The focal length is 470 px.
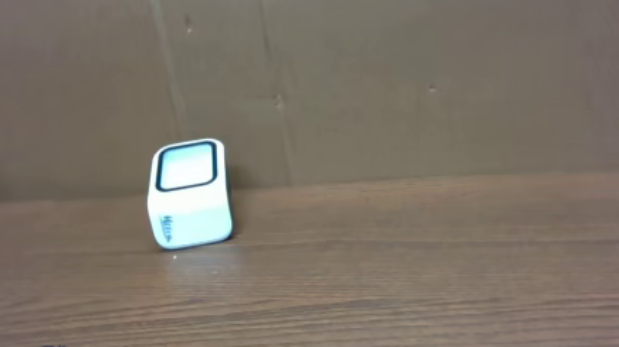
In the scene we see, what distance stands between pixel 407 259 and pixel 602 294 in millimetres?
166

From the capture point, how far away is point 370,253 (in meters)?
0.486

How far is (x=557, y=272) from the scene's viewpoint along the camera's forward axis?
41.3 cm

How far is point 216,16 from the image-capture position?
0.616 m

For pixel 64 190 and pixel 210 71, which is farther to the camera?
pixel 64 190

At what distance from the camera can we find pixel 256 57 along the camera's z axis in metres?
0.627

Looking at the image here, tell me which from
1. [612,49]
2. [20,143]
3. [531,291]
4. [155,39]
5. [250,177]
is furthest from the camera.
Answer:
[20,143]

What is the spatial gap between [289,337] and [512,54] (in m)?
0.424

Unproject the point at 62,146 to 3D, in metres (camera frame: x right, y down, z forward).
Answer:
(-0.392, -0.042, 0.737)

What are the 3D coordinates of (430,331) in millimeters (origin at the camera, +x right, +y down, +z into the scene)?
(95, 125, 365)

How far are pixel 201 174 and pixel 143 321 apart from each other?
0.640 feet

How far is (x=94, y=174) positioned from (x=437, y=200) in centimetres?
53.2

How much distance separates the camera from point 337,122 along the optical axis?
2.110 ft

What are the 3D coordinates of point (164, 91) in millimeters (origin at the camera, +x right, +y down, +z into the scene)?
(-207, -115, 670)

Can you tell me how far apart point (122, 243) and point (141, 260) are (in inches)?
2.64

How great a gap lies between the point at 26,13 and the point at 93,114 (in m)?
0.160

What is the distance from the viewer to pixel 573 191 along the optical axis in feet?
1.808

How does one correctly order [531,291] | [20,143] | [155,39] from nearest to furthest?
[531,291] < [155,39] < [20,143]

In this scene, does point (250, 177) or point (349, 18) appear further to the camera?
point (250, 177)

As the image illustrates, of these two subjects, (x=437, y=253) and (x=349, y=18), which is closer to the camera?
(x=437, y=253)

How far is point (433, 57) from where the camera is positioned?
1.931 ft

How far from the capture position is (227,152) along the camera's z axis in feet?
2.264

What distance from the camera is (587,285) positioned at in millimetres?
391
